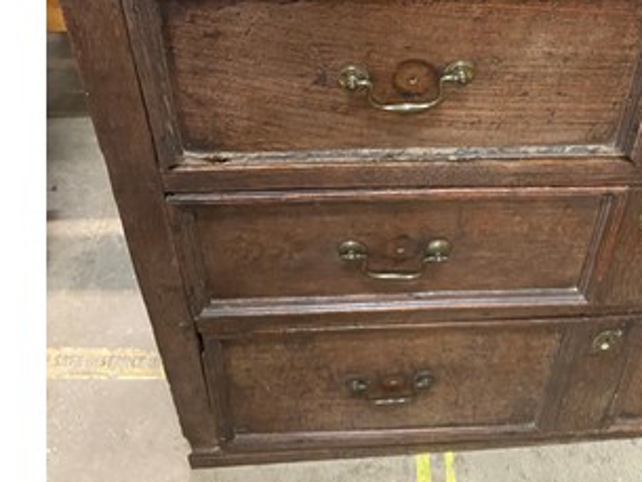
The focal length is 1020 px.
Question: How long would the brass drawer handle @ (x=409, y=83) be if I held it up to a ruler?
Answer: Maybe 103 millimeters.

